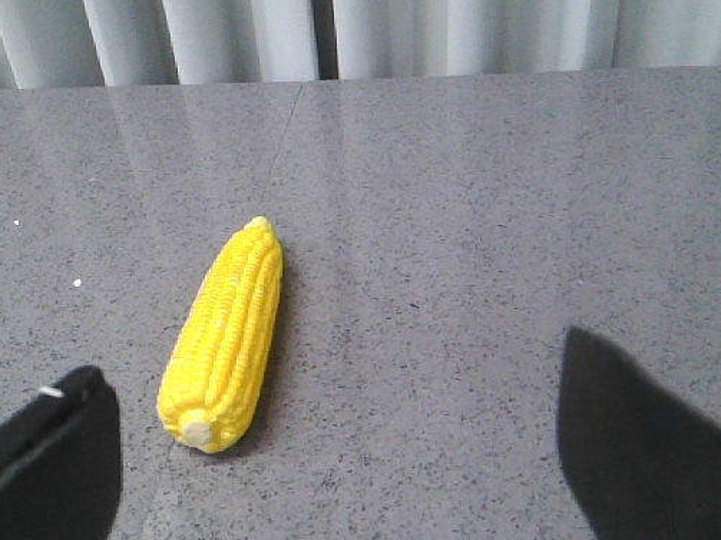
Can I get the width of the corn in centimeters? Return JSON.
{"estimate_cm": 4.9}
